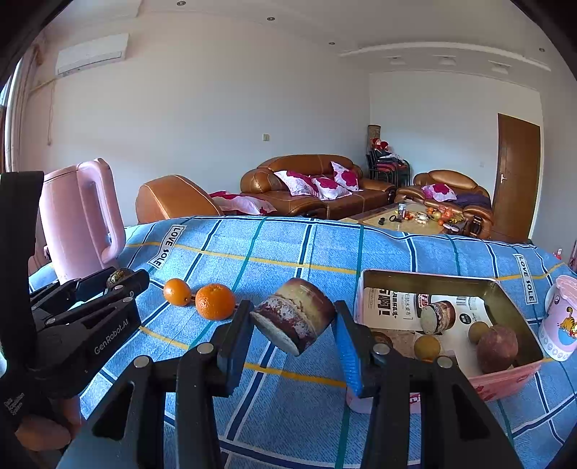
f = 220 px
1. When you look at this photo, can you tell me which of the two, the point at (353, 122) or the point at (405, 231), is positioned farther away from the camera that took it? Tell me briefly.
Looks like the point at (353, 122).
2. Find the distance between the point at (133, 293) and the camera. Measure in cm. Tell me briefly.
Looks like 13 centimeters.
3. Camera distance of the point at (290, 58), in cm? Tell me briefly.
Maybe 223 centimeters.
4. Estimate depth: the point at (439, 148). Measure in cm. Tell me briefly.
Estimated at 296 centimeters.
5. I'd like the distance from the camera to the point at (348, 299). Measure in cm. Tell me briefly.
Roughly 27 centimeters.
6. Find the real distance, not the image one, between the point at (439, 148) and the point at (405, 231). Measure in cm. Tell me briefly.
Just about 295 centimeters.
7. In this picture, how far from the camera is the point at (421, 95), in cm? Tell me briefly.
Roughly 281 centimeters from the viewpoint.
